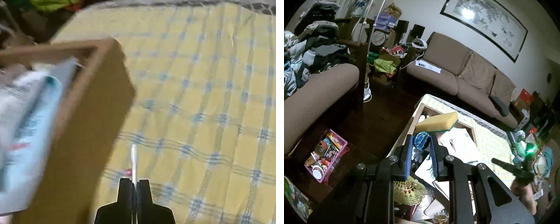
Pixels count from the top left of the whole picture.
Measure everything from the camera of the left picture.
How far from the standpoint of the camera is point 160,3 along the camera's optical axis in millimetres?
430

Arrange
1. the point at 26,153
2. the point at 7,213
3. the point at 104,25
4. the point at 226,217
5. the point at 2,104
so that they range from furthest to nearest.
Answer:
the point at 104,25, the point at 2,104, the point at 226,217, the point at 26,153, the point at 7,213

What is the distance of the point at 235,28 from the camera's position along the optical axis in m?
0.32

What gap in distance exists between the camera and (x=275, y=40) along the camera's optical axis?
0.29m

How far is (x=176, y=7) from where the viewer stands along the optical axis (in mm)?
402

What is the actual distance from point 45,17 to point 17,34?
1.417 ft

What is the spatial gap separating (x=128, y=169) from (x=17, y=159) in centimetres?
11.0

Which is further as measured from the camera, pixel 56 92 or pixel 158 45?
pixel 158 45

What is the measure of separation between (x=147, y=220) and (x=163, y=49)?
27.9 cm

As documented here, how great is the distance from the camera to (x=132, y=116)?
0.27 metres

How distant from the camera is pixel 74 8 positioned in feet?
3.85

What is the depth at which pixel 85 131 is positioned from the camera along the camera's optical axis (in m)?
0.20

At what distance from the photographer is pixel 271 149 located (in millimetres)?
199

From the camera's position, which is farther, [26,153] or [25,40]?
[25,40]

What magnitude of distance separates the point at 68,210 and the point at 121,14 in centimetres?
37.4

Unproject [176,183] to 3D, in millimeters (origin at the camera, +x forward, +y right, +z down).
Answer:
(205, 34, 64)

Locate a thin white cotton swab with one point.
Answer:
[133,164]

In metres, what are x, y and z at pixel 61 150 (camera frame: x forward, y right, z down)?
(0.175, -0.058, 0.029)
